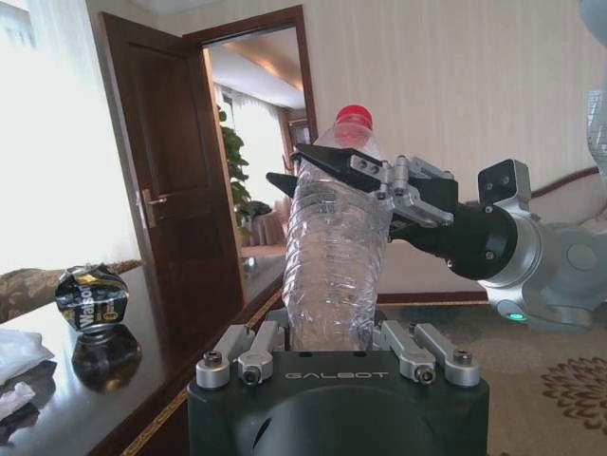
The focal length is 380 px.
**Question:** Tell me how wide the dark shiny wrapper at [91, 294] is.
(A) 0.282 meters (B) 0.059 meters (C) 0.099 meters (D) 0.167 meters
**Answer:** (C) 0.099 meters

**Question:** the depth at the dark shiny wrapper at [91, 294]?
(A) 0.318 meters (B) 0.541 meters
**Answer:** (B) 0.541 meters

